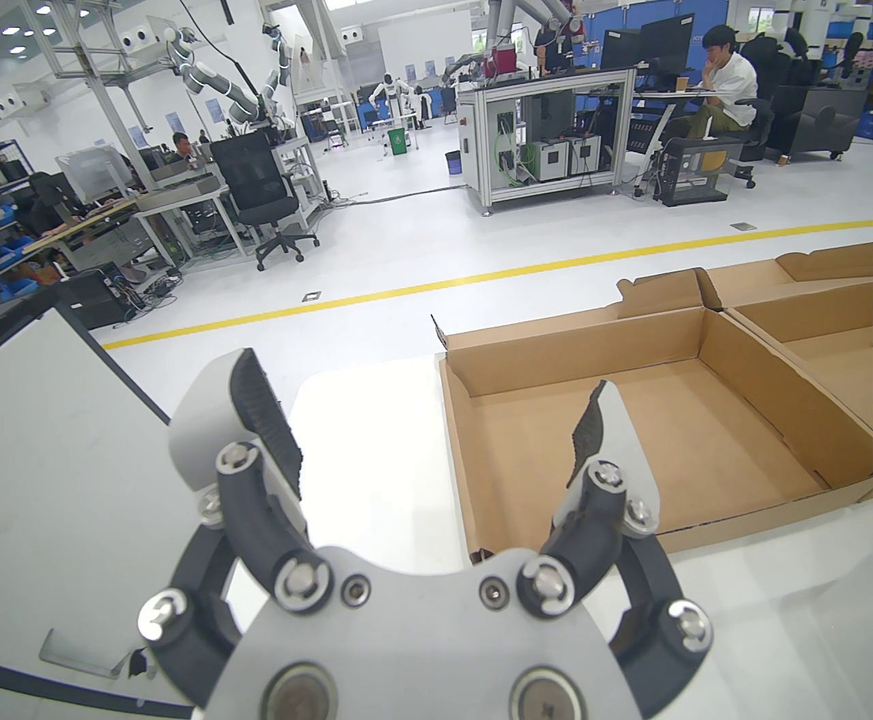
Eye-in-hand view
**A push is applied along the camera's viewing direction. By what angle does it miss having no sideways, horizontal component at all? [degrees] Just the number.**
49

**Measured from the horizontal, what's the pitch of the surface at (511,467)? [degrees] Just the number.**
5

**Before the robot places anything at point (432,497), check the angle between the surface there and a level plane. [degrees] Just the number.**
0

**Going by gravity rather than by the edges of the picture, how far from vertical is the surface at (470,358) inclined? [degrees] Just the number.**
27

